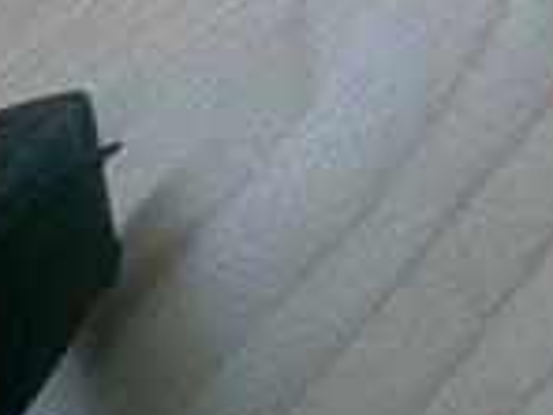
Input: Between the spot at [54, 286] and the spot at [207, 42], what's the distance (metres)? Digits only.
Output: 0.043
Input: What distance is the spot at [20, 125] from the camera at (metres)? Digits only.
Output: 0.083
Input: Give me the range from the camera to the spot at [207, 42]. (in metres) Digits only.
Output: 0.111
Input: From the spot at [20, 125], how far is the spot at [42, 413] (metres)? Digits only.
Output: 0.035
